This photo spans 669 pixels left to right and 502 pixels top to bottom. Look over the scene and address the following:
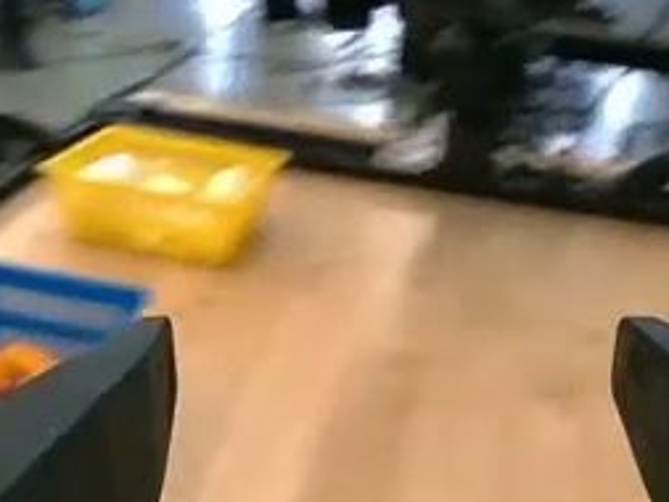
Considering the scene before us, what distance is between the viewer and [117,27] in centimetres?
440.8

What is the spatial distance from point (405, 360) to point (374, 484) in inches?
4.67

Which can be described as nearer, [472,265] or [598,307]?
[598,307]

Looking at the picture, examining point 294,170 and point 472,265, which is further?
point 294,170

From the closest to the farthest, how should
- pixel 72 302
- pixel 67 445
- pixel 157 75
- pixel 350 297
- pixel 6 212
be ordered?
pixel 67 445 → pixel 72 302 → pixel 350 297 → pixel 6 212 → pixel 157 75

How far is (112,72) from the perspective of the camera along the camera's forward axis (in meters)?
3.91

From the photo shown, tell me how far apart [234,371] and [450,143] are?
0.37 meters

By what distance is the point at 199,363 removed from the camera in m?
0.51

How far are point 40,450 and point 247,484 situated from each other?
0.36 meters

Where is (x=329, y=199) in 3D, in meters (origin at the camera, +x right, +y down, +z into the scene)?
(-0.005, -0.046, 0.752)

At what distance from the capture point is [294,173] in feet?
2.63

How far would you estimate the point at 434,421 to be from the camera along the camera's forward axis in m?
0.48

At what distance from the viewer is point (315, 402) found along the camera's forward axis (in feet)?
1.59

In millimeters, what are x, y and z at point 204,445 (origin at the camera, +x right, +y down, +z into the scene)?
(-67, 99, 442)

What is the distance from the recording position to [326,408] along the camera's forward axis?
48.1 cm

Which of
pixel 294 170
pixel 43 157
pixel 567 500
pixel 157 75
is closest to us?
pixel 567 500

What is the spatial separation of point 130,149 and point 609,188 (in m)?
0.42

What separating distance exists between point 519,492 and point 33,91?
350.6cm

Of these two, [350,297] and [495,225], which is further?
[495,225]

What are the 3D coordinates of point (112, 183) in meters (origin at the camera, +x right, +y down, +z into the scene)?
(-0.157, -0.048, 0.601)

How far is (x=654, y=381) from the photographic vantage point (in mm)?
98

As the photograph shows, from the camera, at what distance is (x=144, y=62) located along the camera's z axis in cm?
399.7

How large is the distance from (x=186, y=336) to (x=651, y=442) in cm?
45.4
